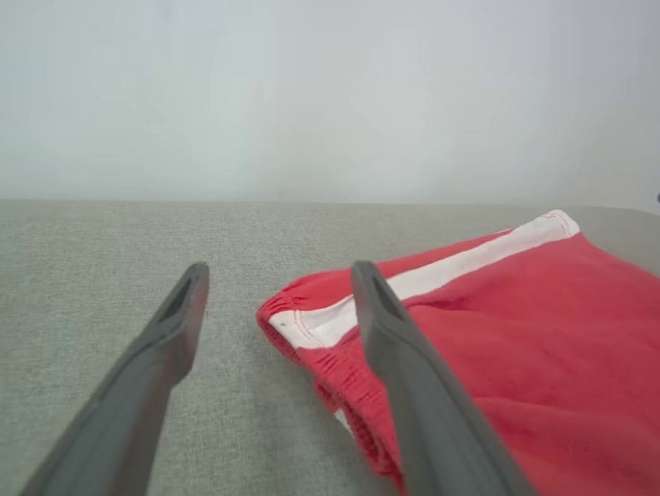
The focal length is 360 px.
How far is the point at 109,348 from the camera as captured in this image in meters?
0.16

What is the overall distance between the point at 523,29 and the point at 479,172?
0.19 metres

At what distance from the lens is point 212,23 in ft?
1.18

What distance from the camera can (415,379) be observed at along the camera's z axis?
0.07 m

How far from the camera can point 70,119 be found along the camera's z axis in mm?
354

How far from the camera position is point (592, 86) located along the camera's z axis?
0.57 meters

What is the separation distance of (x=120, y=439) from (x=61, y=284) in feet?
0.58

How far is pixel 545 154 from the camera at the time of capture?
617 millimetres

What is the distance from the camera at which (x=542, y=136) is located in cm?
59.5

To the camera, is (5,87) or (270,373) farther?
(5,87)

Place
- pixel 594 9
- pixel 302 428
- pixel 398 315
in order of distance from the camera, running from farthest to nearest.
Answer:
pixel 594 9 > pixel 302 428 > pixel 398 315

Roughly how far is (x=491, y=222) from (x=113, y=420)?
1.396 ft

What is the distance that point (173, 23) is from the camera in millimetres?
346

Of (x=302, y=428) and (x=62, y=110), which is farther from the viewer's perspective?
(x=62, y=110)

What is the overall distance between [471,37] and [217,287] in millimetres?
449

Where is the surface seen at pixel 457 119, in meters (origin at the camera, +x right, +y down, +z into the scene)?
(0.174, -0.177, 0.528)

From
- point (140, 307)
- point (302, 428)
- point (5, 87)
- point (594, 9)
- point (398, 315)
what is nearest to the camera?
point (398, 315)

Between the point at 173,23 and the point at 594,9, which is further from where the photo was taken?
the point at 594,9

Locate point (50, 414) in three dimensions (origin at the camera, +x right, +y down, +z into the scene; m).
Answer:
(-0.117, 0.070, 0.129)

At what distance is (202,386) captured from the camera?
0.523 feet

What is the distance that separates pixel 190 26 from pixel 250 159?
0.518 ft

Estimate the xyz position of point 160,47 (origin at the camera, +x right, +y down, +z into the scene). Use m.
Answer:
(-0.175, -0.209, 0.352)

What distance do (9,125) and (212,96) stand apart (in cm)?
22.2
